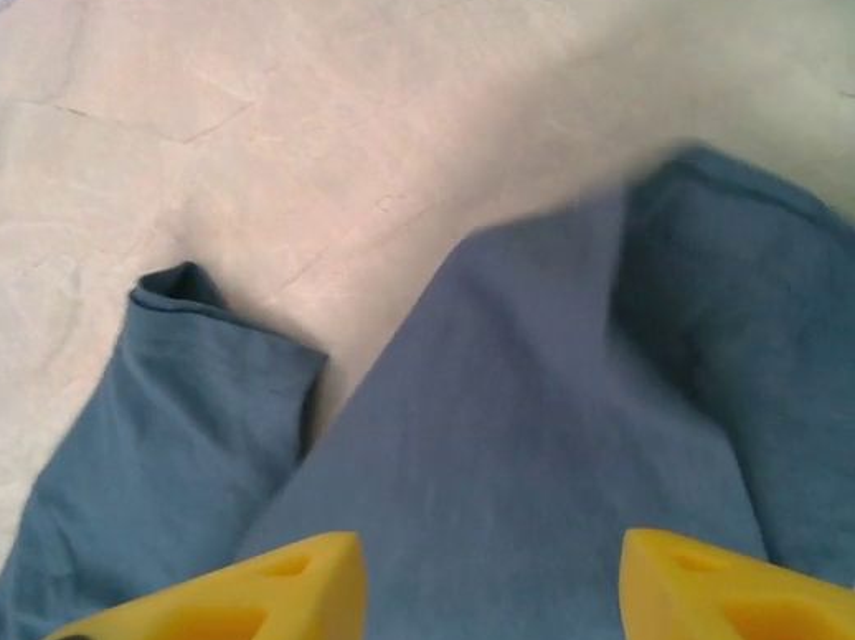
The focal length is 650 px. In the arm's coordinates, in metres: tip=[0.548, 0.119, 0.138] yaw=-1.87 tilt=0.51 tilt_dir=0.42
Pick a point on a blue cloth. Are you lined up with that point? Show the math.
Blue cloth: at (682, 352)
Spot straight below the gripper: (613, 409)
Gap right in the image ≈ 0.019 m
Gap up in the image ≈ 0.017 m
Image right, in the arm's axes = (cos(yaw), sin(yaw)) = (cos(-1.87), sin(-1.87)) = (-0.295, -0.956)
Image up, in the arm's axes = (-sin(yaw), cos(yaw)) = (0.956, -0.295)
Move = gap right × image right + gap up × image up = 0.019 × (-0.295, -0.956) + 0.017 × (0.956, -0.295) = (0.011, -0.023) m
Goal = tip + move = (0.548, 0.119) + (0.011, -0.023) = (0.559, 0.096) m
Distance to move = √(0.011² + (-0.023)²) = 0.025 m
Lined up (within 0.02 m)? 0.025 ≥ 0.02, so no
